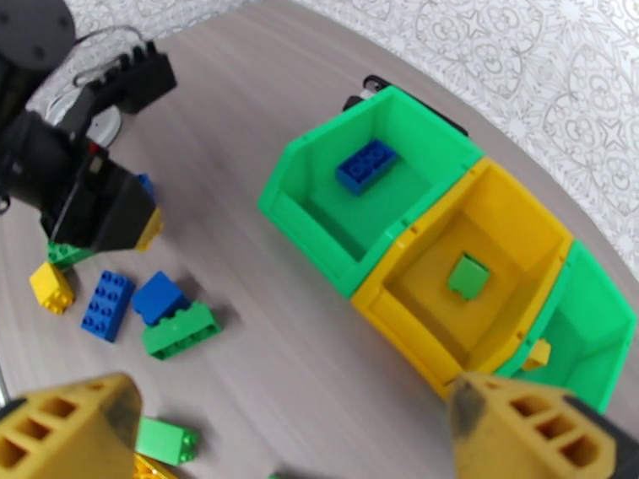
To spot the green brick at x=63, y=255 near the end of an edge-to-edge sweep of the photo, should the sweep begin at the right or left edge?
Right.
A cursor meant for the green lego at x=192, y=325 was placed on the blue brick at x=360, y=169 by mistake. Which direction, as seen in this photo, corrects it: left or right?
Left.
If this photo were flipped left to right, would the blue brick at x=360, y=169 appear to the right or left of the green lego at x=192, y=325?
Left.
